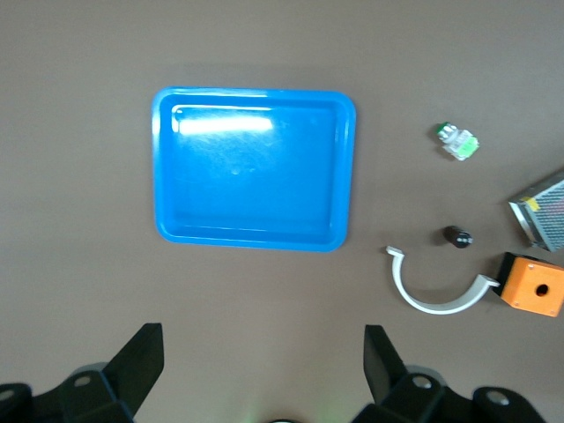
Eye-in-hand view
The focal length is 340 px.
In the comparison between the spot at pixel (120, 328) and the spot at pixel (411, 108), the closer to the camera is the spot at pixel (411, 108).
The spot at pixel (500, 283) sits 59cm from the camera.
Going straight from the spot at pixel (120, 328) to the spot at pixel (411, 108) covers 68cm.
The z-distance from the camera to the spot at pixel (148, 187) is 61cm.
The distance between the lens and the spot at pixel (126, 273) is 65cm.
